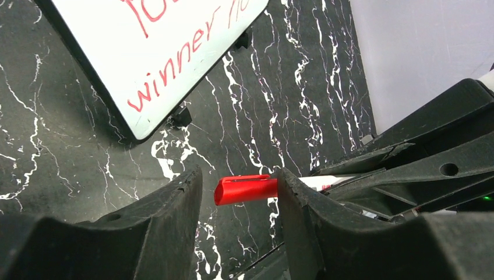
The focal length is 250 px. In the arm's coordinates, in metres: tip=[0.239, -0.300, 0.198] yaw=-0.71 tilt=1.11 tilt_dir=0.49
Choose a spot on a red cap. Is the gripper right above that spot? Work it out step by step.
Red cap: at (239, 189)
Spot straight below the gripper: (147, 170)
Gap right in the image ~ -0.006 m (as if seen from straight overhead; perspective puts the point's pixel right of the landing spot)
Gap up in the image ~ -0.009 m
Image right, in the arm's axes = (cos(yaw), sin(yaw)) = (cos(-0.71), sin(-0.71)) = (0.758, -0.652)
Image up, in the arm's axes = (-sin(yaw), cos(yaw)) = (0.652, 0.758)
Move = gap right * image right + gap up * image up = -0.006 * (0.758, -0.652) + (-0.009) * (0.652, 0.758) = (-0.010, -0.003) m
Target = tip + move = (0.239, -0.300) + (-0.010, -0.003) = (0.229, -0.303) m
Distance to move = sqrt((-0.010)**2 + (-0.003)**2) = 0.010 m
Lined up (within 0.02 m)? 0.010 < 0.02, so yes
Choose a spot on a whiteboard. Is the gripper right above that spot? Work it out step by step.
Whiteboard: at (153, 43)
Spot straight below the gripper: (147, 170)
Gap right in the image ~ -0.032 m (as if seen from straight overhead; perspective puts the point's pixel right of the landing spot)
Gap up in the image ~ 0.102 m
Image right, in the arm's axes = (cos(yaw), sin(yaw)) = (cos(-0.71), sin(-0.71)) = (0.758, -0.652)
Image up, in the arm's axes = (-sin(yaw), cos(yaw)) = (0.652, 0.758)
Move = gap right * image right + gap up * image up = -0.032 * (0.758, -0.652) + 0.102 * (0.652, 0.758) = (0.042, 0.098) m
Target = tip + move = (0.239, -0.300) + (0.042, 0.098) = (0.281, -0.202) m
Distance to move = sqrt(0.042**2 + 0.098**2) = 0.107 m
Lined up (within 0.02 m)? 0.107 >= 0.02, so no
